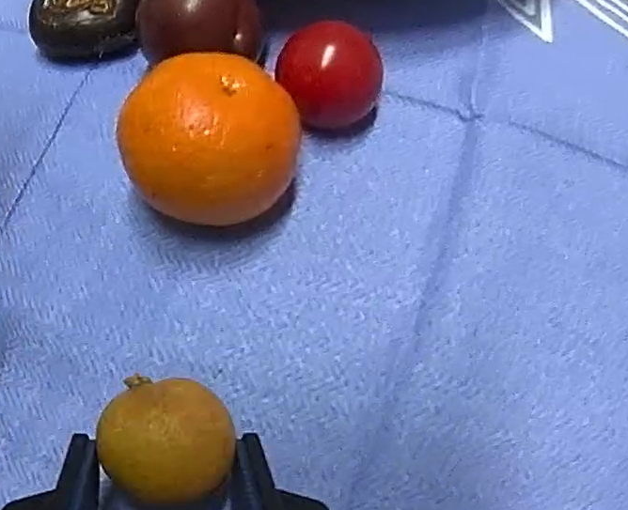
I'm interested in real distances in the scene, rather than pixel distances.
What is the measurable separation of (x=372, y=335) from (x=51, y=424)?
8.9cm

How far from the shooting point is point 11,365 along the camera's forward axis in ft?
0.473

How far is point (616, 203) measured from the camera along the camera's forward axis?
0.168 metres

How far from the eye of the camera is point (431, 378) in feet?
0.476

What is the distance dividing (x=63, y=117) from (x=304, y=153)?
3.27 inches

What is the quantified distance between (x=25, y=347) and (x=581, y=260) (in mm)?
164

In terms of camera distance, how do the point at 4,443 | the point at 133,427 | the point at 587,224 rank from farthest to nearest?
the point at 587,224, the point at 4,443, the point at 133,427

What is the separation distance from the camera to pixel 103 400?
14.1 centimetres

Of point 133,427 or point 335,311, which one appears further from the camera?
point 335,311

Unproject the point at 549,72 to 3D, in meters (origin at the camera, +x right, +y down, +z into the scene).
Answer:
(0.088, -0.065, 0.190)

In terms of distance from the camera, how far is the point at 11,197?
167 mm

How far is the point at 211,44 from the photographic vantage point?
16.1cm

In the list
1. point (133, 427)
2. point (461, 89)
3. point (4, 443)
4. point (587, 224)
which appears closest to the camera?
point (133, 427)

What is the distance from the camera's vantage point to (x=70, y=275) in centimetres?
15.6

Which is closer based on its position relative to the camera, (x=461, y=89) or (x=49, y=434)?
(x=49, y=434)

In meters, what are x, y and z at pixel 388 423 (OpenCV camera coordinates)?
(0.020, 0.041, 0.140)

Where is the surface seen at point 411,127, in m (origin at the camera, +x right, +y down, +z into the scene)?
(0.032, -0.040, 0.178)

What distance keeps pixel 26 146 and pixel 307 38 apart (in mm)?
99

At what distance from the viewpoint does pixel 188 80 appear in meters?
0.137

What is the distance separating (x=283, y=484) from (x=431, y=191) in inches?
3.62

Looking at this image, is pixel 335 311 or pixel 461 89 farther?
pixel 461 89

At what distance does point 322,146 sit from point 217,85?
46mm

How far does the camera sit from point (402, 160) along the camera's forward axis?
173 millimetres
